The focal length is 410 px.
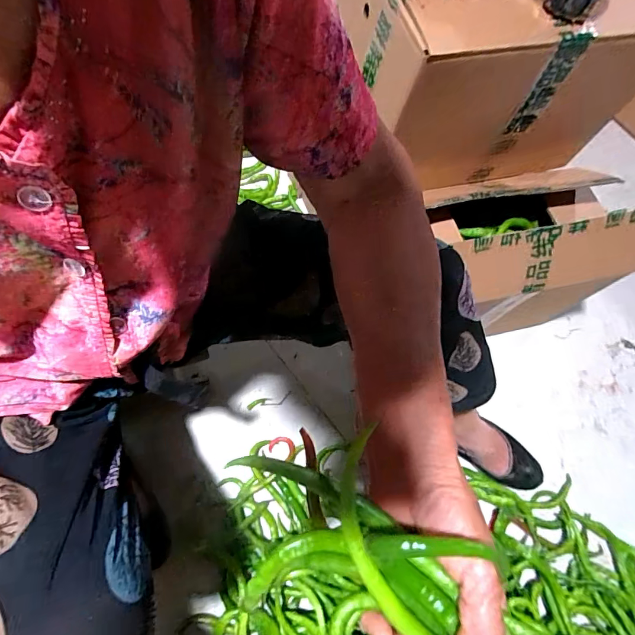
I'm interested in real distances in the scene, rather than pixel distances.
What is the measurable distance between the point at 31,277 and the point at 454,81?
0.536 metres

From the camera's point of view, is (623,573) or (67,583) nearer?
(67,583)

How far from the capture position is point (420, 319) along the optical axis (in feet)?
1.046

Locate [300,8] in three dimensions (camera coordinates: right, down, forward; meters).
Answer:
(-0.011, -0.176, 0.227)

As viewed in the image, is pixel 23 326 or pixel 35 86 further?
pixel 23 326

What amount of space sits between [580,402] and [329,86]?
2.628 feet

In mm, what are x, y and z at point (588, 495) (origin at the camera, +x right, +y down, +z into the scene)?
(443, 293, 744)

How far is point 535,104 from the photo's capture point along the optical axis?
1.775 feet

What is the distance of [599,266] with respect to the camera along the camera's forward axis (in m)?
0.728

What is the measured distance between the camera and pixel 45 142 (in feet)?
0.629

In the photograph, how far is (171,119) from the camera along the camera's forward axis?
22.9 centimetres

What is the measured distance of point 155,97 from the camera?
8.62 inches

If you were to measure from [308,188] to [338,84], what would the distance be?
9.8 centimetres

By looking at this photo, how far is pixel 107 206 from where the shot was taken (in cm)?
25.9

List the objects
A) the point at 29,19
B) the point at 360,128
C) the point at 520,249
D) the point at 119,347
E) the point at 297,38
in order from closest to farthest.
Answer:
the point at 29,19
the point at 297,38
the point at 360,128
the point at 119,347
the point at 520,249

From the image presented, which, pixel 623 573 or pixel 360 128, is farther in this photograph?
pixel 623 573

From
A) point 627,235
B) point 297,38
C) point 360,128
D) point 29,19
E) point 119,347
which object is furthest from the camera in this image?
point 627,235

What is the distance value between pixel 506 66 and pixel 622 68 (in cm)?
19.8

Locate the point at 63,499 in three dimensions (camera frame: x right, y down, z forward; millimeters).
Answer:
(-191, 135, 296)

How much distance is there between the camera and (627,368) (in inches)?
34.27

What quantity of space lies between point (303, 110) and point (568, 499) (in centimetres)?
77.6

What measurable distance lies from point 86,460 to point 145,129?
0.897 ft

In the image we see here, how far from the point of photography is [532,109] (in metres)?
0.546
